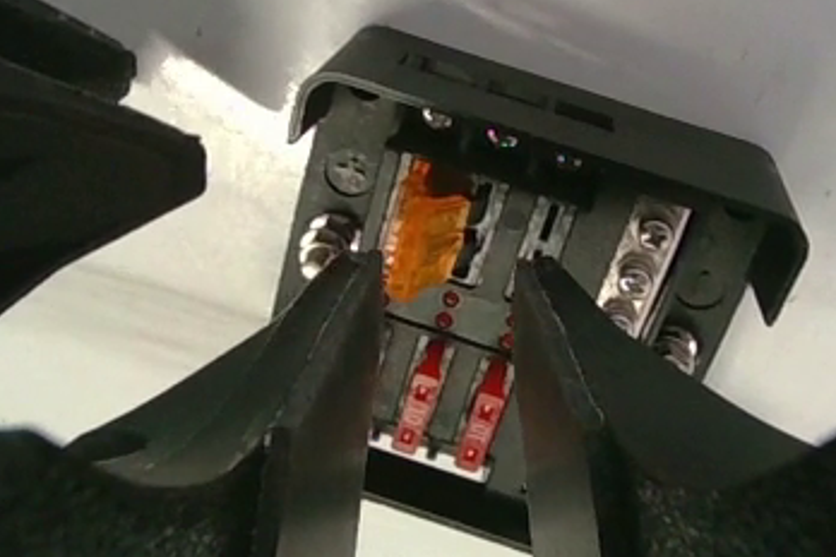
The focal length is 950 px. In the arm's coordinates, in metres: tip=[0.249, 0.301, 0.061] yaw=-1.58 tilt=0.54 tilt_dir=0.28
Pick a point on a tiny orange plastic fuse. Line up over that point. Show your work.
Tiny orange plastic fuse: at (433, 214)
Going straight down, the gripper lands at: (448, 229)
Error right in the image: about -0.003 m
Error up in the image: about 0.003 m
Image right, in the arm's axes = (cos(yaw), sin(yaw)) = (cos(-1.58), sin(-1.58)) = (-0.009, -1.000)
Image up, in the arm's axes = (-sin(yaw), cos(yaw)) = (1.000, -0.009)
Move = error right * image right + error up * image up = -0.003 * (-0.009, -1.000) + 0.003 * (1.000, -0.009) = (0.003, 0.003) m
New position = tip + move = (0.249, 0.301) + (0.003, 0.003) = (0.252, 0.304) m
Length of the move = sqrt(0.003^2 + 0.003^2) = 0.004 m
Lined up before the move (within 0.02 m)? 0.004 < 0.02, so yes
